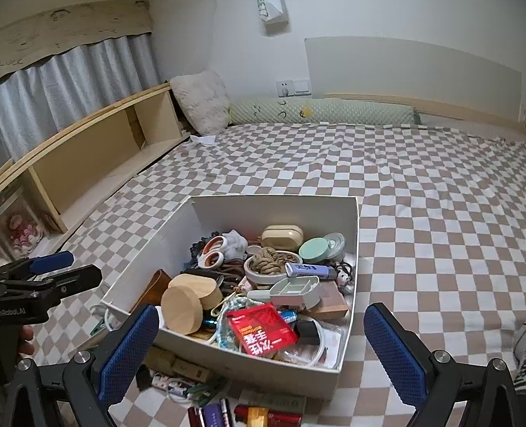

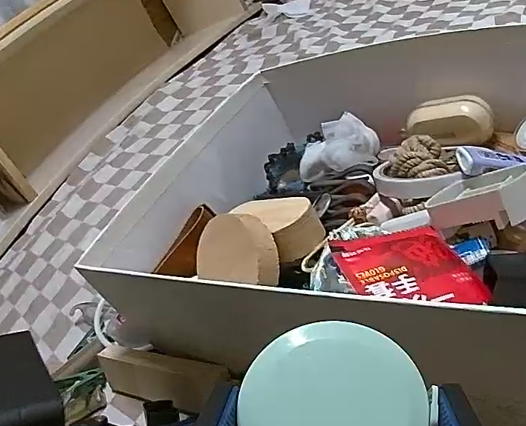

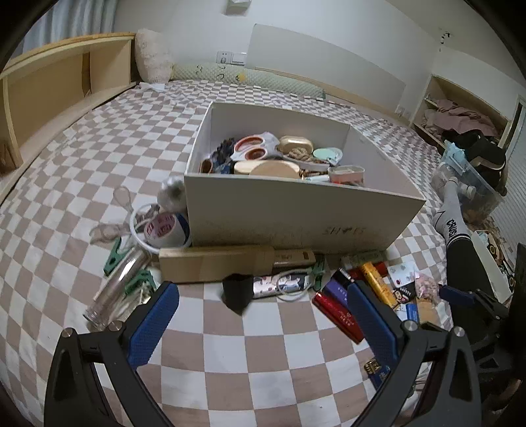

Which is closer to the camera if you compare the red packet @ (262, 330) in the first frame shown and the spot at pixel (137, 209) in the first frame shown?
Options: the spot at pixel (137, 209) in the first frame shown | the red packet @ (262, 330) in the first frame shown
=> the red packet @ (262, 330) in the first frame shown
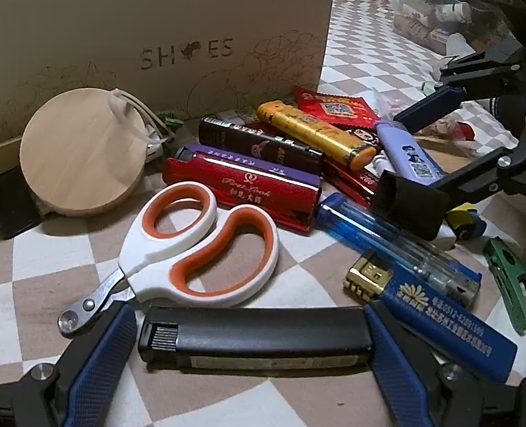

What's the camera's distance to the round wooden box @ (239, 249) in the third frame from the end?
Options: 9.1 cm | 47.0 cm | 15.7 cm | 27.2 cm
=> 27.2 cm
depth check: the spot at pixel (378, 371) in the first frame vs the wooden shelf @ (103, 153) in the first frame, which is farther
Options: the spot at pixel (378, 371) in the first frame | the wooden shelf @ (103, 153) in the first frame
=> the wooden shelf @ (103, 153) in the first frame
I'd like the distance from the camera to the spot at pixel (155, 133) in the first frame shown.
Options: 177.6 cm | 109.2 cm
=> 109.2 cm
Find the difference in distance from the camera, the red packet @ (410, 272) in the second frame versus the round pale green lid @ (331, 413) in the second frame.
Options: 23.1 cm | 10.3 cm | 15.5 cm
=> 10.3 cm
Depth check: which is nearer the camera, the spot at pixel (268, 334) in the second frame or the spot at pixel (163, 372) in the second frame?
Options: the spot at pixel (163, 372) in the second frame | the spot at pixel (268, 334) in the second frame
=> the spot at pixel (268, 334) in the second frame
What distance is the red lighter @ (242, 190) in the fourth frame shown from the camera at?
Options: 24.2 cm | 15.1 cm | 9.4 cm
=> 15.1 cm
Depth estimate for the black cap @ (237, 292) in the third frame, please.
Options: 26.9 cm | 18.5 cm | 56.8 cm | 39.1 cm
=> 18.5 cm
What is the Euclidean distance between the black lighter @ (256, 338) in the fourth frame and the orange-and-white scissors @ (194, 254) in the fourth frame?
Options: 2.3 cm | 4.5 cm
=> 4.5 cm
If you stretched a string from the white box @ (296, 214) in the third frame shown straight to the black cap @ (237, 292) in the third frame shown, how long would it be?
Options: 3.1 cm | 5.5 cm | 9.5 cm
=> 9.5 cm
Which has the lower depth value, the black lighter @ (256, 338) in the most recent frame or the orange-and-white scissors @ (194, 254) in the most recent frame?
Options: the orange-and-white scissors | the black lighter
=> the black lighter
